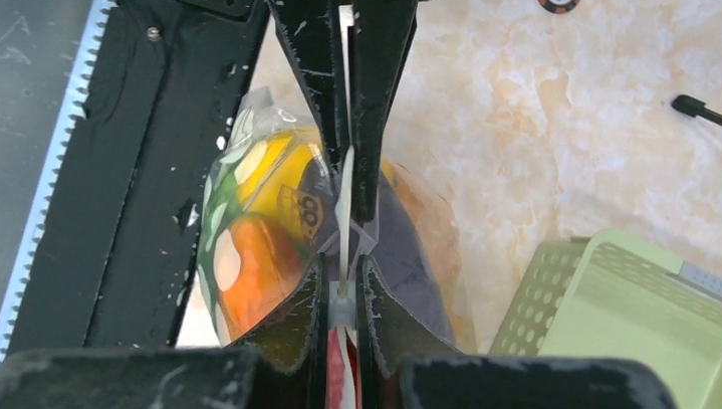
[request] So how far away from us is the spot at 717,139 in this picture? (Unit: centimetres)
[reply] About 37.3 centimetres
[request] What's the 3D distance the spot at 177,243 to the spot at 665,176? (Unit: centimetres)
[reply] About 41.0 centimetres
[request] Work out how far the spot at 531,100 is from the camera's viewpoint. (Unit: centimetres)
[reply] About 36.2 centimetres
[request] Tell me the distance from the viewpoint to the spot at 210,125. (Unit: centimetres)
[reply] About 34.2 centimetres
